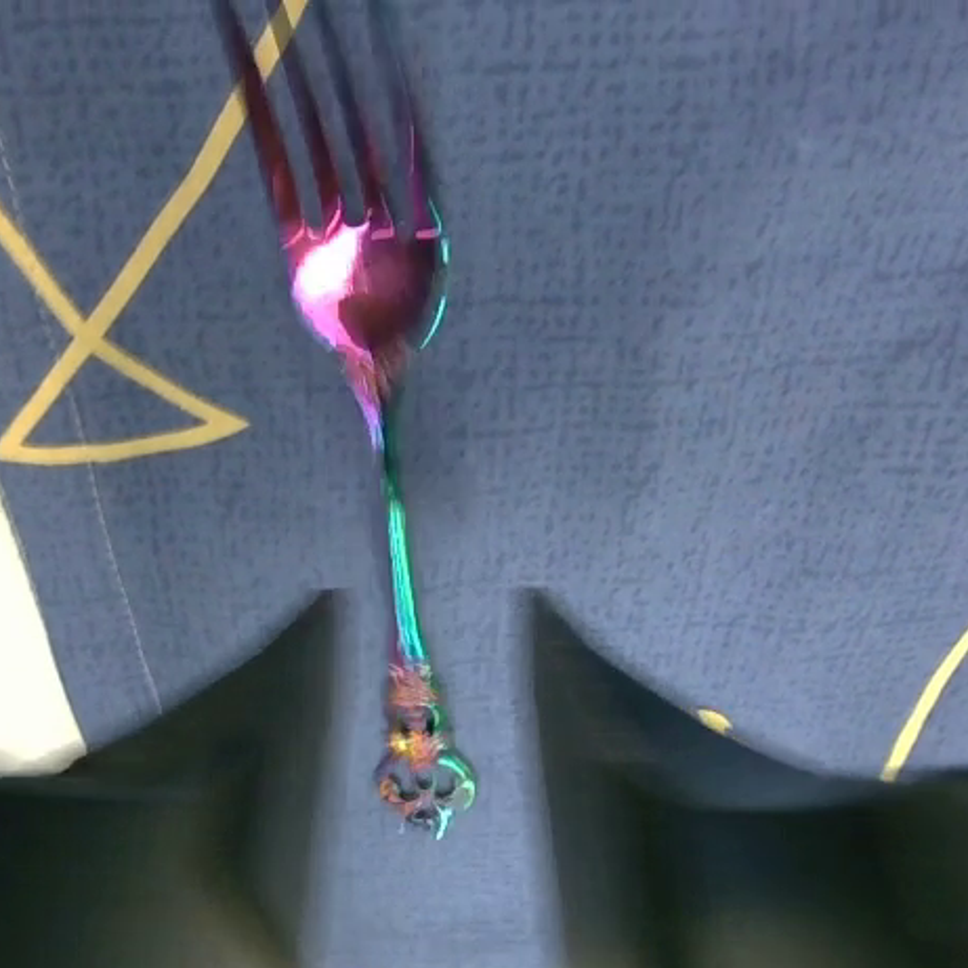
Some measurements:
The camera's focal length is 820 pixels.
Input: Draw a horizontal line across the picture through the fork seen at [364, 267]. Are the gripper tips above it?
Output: No.
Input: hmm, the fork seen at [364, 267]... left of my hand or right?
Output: It's left for the fork seen at [364, 267].
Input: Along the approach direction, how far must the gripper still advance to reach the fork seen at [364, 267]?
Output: About 42 mm.
